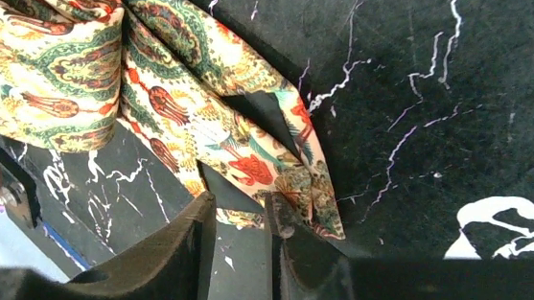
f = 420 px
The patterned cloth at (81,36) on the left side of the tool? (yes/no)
Yes.
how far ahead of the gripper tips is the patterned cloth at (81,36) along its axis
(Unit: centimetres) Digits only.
2.0
